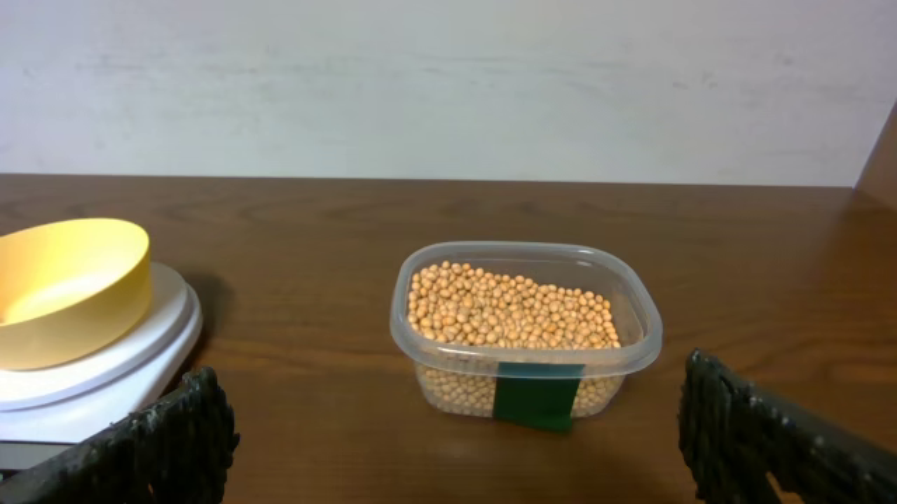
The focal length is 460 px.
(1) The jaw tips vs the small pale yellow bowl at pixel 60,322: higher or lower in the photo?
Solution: The jaw tips are lower in the photo.
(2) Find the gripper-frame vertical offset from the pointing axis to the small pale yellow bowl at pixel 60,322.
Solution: It's 0.070m down.
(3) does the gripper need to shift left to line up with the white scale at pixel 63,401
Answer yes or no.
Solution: yes
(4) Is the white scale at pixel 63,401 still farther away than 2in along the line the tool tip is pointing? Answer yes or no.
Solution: yes
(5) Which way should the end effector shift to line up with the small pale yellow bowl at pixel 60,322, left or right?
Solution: Easy: left.
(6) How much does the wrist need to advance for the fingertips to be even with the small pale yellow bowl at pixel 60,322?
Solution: Around 0.137m forward.
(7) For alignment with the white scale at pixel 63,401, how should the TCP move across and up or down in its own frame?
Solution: It's 0.226m left and 0.121m down.
